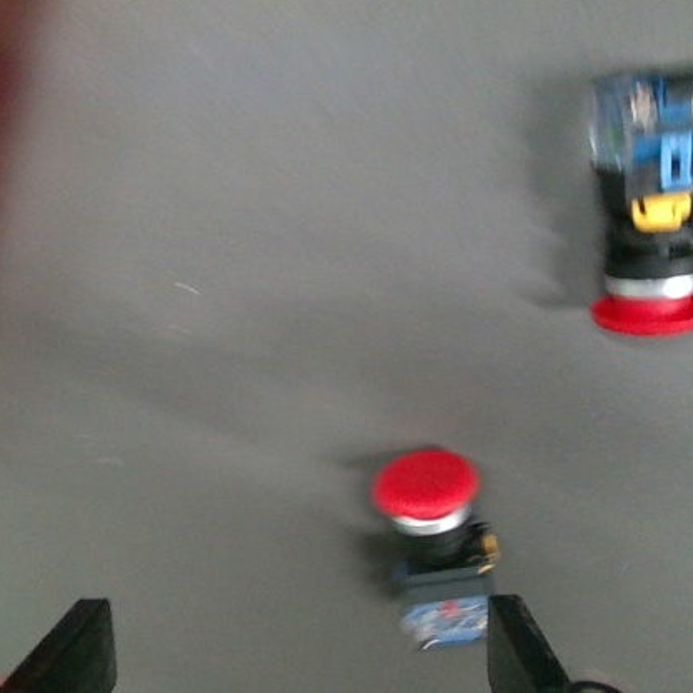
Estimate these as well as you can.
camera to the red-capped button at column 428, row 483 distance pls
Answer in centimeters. Looks like 24.4cm.
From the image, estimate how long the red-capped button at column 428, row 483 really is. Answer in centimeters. I'd put the red-capped button at column 428, row 483 at 3.9cm.
